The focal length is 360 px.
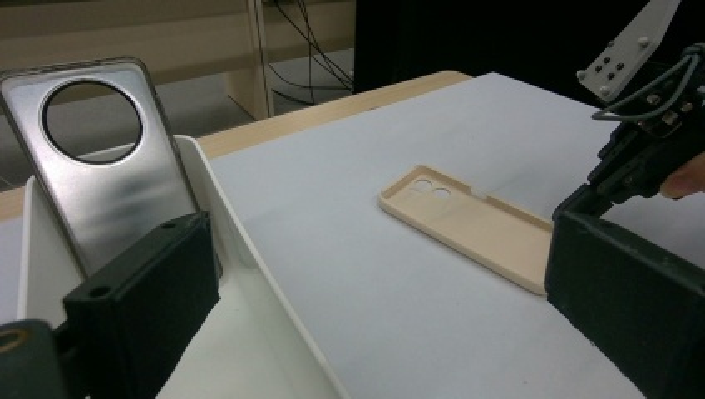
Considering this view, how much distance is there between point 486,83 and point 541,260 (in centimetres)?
40.1

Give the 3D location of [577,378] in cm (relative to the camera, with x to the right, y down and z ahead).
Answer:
(14.1, 11.1, 22.3)

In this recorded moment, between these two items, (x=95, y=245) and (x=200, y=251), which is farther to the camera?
(x=95, y=245)

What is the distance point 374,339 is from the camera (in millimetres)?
240

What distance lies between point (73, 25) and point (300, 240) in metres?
1.448

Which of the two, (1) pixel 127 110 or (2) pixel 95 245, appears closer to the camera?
(2) pixel 95 245

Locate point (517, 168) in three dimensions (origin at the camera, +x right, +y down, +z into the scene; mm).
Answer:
(189, -36, 409)

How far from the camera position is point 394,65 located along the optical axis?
60.72 inches

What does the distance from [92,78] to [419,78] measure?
21.96 inches

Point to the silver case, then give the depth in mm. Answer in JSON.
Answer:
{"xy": [125, 200], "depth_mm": 236}

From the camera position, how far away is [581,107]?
1.768 feet

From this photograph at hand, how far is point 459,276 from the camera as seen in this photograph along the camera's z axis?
11.24 inches

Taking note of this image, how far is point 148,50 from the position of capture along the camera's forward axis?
55.09 inches

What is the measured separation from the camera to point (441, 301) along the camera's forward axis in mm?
266

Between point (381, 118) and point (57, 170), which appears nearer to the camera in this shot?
point (57, 170)

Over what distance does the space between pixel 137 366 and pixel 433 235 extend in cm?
27.7

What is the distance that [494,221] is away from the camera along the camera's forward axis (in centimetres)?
33.8

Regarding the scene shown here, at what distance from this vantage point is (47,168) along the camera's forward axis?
0.698 ft
